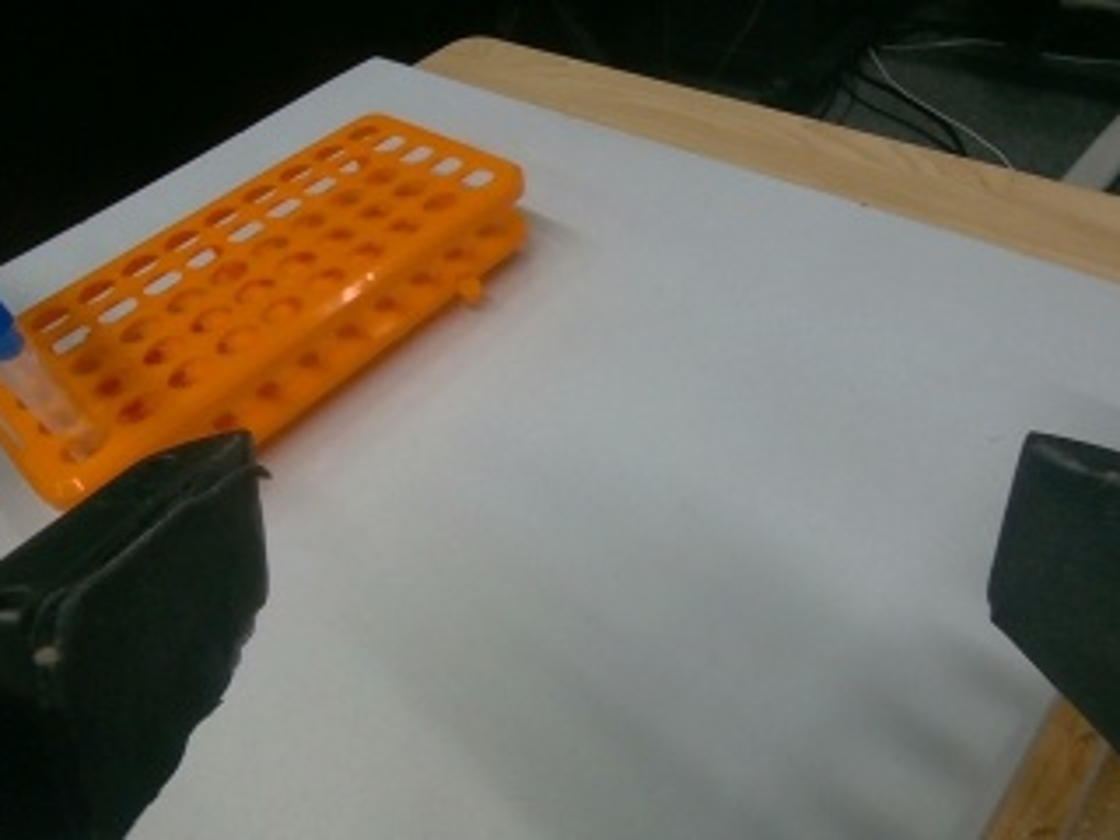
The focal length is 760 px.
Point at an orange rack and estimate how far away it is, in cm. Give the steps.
Location: (201, 341)
Opposite edges: (12, 453), (508, 163)
Size in the image = sqrt((508 - 12)^2 + (453 - 163)^2) = 575 px
Actual size: about 23.9 cm
Distance from the camera = focal length * actual size / size in the image = 760 * 23.9 / 575 = 31.6 cm
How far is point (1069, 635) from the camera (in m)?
0.077
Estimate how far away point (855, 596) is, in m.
0.250
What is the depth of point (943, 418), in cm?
29.1
